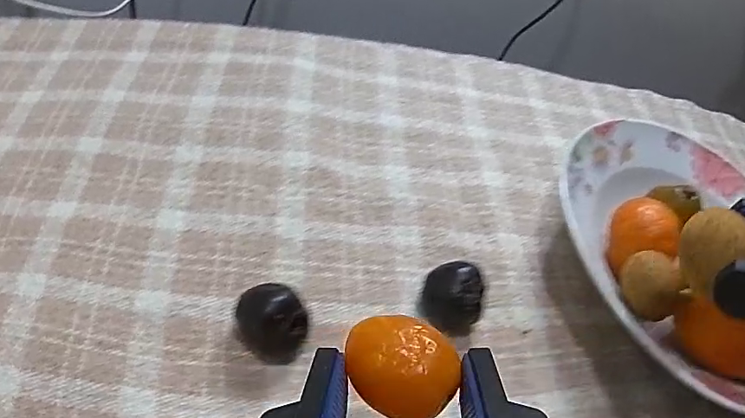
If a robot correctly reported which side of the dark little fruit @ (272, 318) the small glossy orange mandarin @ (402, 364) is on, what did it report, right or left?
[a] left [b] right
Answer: [b] right
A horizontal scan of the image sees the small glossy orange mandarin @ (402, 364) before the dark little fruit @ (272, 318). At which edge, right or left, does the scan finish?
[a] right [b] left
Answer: [b] left
